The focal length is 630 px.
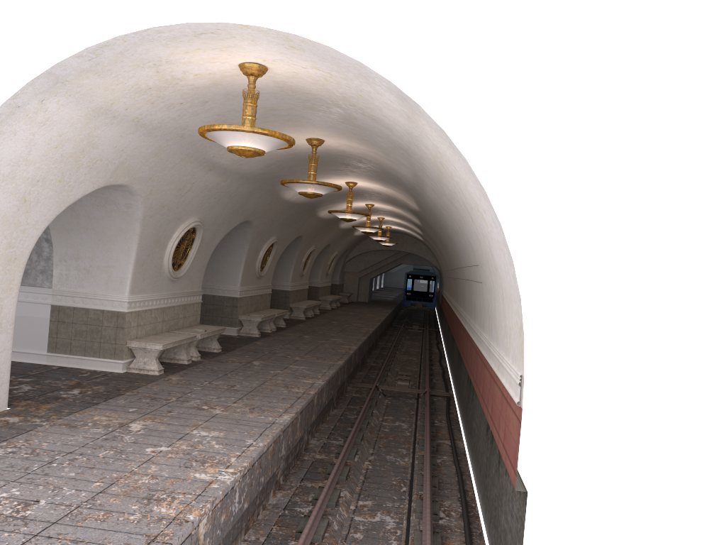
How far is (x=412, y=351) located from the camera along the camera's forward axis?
2485 centimetres

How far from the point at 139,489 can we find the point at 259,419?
8.84 ft

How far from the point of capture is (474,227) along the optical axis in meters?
7.32

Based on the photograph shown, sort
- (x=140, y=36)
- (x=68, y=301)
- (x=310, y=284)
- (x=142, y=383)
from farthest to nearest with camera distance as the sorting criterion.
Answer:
(x=310, y=284)
(x=68, y=301)
(x=142, y=383)
(x=140, y=36)

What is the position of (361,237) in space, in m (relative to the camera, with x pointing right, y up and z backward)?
(-0.09, 1.79, -32.01)

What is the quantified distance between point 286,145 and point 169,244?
5196 mm

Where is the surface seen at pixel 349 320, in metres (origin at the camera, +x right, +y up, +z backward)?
(-0.51, -1.78, -23.35)

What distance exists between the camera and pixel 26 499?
16.0 ft

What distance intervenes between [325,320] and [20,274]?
15.5m

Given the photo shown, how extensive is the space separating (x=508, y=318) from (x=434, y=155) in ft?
6.20

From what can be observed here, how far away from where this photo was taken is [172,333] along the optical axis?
11.5 m

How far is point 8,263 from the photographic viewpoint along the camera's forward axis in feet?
23.1

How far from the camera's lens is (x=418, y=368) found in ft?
67.5

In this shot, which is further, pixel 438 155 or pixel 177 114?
pixel 177 114

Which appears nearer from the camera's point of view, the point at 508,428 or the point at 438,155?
the point at 508,428

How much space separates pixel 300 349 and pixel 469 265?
5505 millimetres

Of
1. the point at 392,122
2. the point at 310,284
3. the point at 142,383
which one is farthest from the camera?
the point at 310,284

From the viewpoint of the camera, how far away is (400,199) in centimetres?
1580

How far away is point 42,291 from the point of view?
1019cm

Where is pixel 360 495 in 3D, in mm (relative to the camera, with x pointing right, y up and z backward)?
(-34, -3092, -8718)

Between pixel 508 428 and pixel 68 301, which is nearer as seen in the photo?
pixel 508 428

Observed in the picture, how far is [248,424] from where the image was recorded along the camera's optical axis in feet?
25.0

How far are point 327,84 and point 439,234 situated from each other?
941cm
